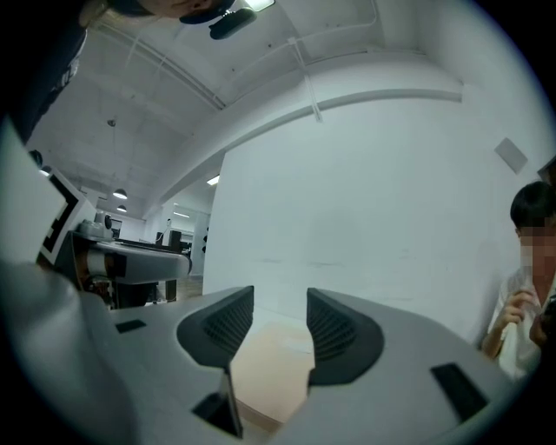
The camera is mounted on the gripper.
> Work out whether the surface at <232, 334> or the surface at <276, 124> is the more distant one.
the surface at <276, 124>
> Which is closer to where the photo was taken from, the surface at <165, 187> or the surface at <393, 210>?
the surface at <393, 210>
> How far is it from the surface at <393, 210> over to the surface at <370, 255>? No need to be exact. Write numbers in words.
two hundred thirty-three millimetres
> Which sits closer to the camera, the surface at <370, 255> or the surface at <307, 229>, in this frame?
the surface at <370, 255>
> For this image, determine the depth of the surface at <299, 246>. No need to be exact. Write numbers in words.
six hundred sixty-nine millimetres
